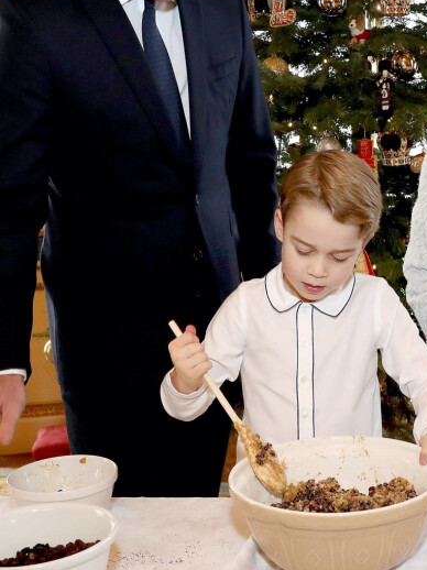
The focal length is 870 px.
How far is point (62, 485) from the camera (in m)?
1.552
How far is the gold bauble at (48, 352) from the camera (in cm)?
385.4
